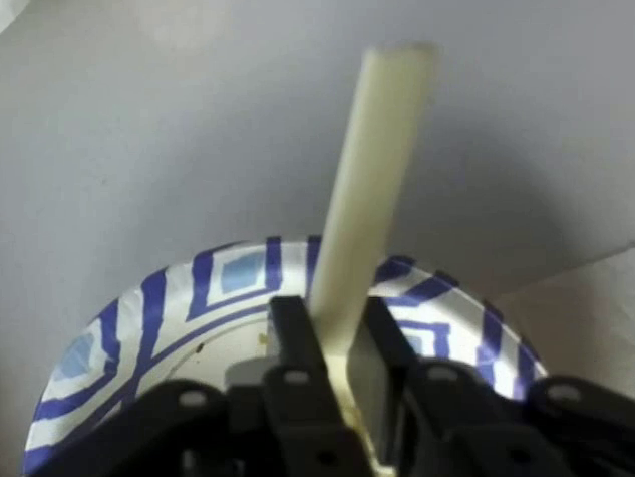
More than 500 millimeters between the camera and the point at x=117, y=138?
no
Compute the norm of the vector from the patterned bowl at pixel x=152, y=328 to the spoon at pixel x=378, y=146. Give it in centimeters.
roughly 8.2 centimeters
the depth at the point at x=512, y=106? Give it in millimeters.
It's 219 millimeters away.
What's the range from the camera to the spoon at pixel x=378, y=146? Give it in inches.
The camera is 5.2 inches from the spoon at pixel x=378, y=146.
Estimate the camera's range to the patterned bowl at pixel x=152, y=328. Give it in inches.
7.2 inches.
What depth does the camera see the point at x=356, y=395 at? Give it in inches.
6.6 inches from the camera.
